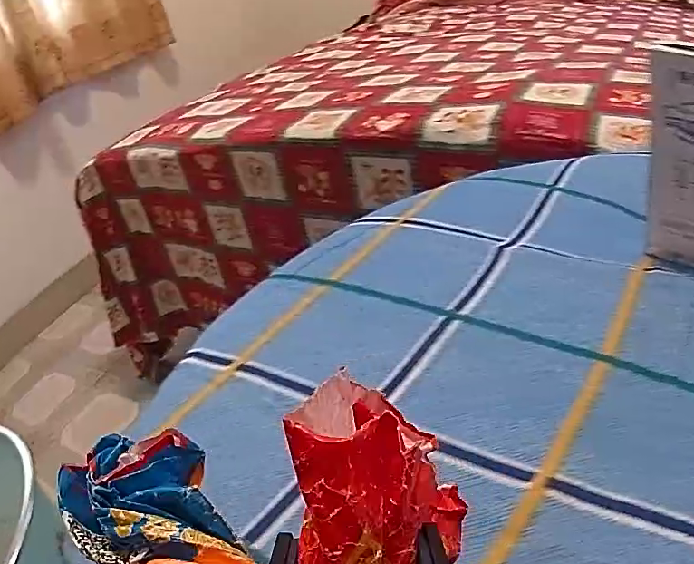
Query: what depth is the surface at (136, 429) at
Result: 25.6 cm
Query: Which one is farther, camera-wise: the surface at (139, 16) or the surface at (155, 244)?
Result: The surface at (139, 16)
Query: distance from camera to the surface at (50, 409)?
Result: 134.7 cm
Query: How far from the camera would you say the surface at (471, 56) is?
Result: 95.0 cm
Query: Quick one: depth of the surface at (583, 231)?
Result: 33.3 cm
